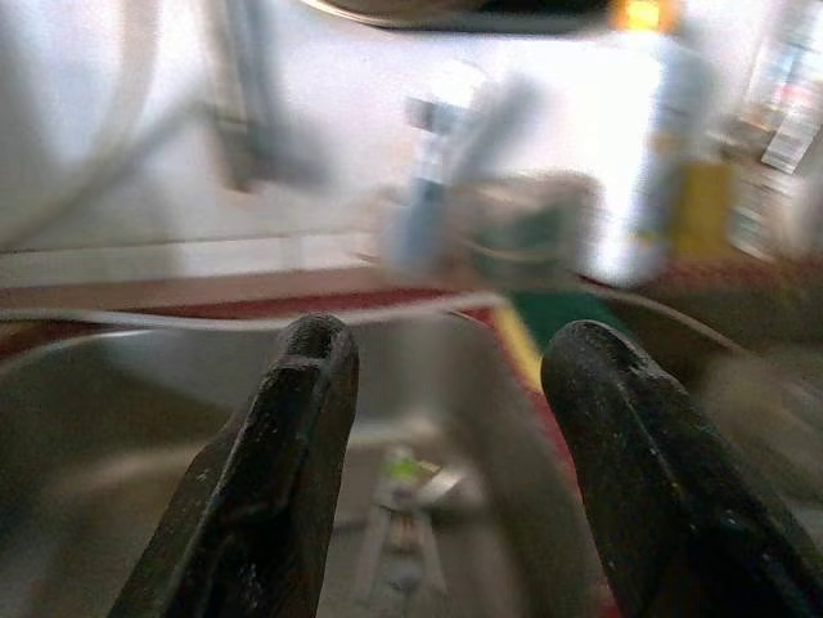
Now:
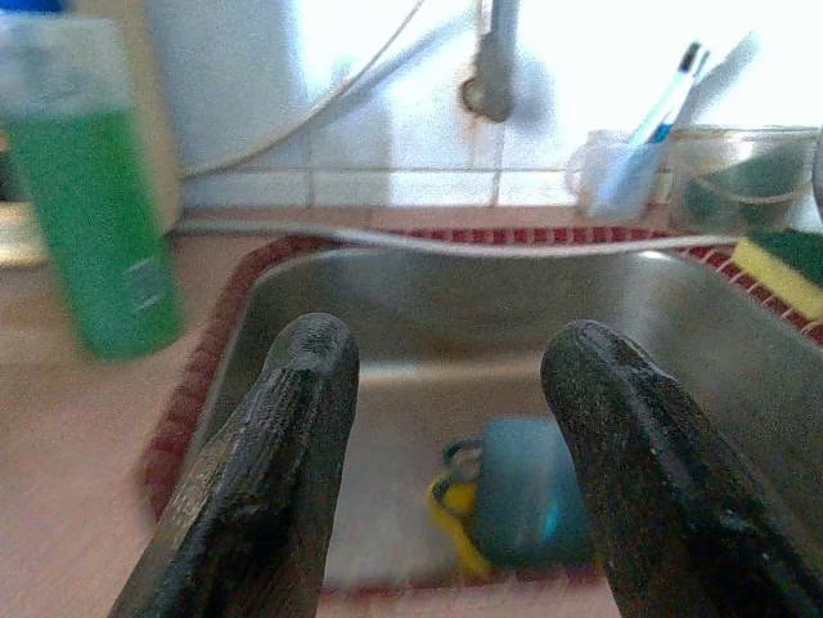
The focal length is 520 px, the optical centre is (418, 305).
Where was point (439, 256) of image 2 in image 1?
[209, 332]
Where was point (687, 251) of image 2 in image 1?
[468, 311]
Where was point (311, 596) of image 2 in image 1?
on the gripper
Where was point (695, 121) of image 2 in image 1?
[492, 172]
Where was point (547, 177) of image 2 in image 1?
[346, 237]
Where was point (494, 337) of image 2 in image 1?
hidden
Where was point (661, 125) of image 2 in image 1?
[431, 184]
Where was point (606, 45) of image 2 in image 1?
[377, 104]
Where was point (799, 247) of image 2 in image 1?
[549, 308]
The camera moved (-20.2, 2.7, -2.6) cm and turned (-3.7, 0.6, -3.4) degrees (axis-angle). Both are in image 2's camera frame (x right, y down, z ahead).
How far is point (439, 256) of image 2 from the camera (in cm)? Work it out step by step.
Same point in image 1: (209, 332)
Lens distortion: small
With the camera's turn undone = (209, 332) rotated by (3.7, -0.6, 3.4) degrees = (203, 286)
Disparity in x = 203 − 439 = -236 px
Pixels from centre = 203 − 418 = -215 px
Depth = (focal length × move right − pixels from centre × move ahead) / disparity = (520 × (-20.2) − (-215) × (-2.6)) / (-236) = (-10504 − 559) / (-236) = -11063 / (-236) = 46.9 cm
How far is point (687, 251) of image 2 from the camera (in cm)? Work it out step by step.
Same point in image 1: (468, 311)
Lens distortion: small
With the camera's turn undone = (468, 311) rotated by (3.7, -0.6, 3.4) degrees = (463, 280)
Disparity in x = 463 − 687 = -224 px
Pixels from centre = 463 − 418 = 45 px
Depth = (focal length × move right − pixels from centre × move ahead) / disparity = (520 × (-20.2) − 45 × (-2.6)) / (-224) = (-10504 − (-117)) / (-224) = -10387 / (-224) = 46.4 cm
